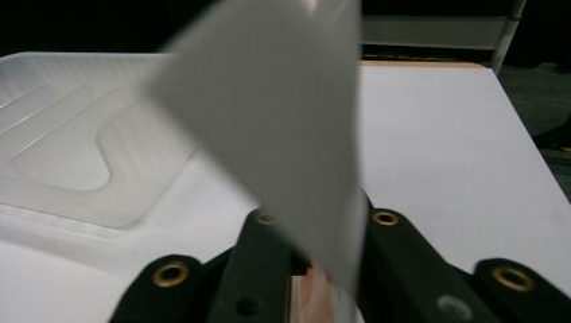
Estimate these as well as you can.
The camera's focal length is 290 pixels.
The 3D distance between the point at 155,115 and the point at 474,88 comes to 0.361 m.
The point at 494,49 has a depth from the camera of 1.429 m.
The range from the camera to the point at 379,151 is 0.284 m.
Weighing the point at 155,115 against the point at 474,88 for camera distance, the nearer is the point at 155,115.
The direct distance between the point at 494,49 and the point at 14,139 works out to 1.811 m.
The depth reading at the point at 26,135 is 0.265 m.
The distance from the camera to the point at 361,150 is 0.287 m.
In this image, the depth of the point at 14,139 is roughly 0.257 m.
